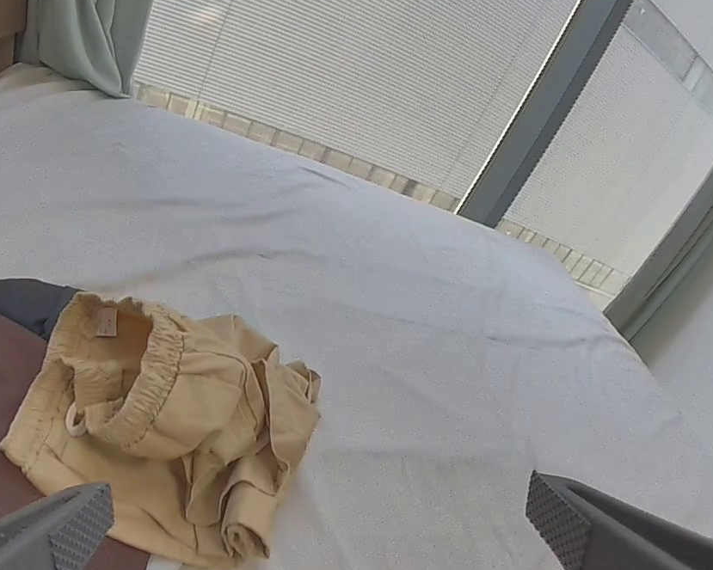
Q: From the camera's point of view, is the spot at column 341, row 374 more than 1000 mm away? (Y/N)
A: N
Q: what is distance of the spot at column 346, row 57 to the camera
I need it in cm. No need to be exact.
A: 128
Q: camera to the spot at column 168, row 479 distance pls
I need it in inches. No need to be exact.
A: 14
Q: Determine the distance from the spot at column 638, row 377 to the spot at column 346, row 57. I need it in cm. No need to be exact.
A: 129
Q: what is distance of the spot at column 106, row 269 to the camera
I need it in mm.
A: 532
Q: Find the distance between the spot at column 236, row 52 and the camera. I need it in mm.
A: 1177
